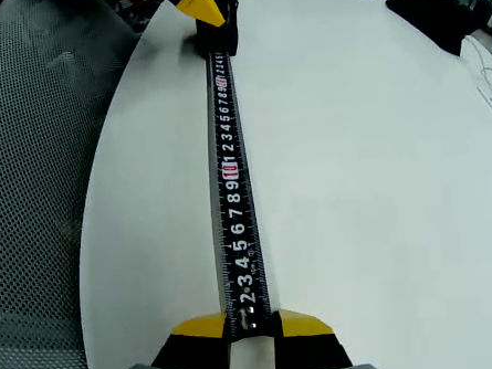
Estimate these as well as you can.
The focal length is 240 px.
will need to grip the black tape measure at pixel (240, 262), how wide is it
0.024 meters
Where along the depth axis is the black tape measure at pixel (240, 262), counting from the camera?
0.126 meters
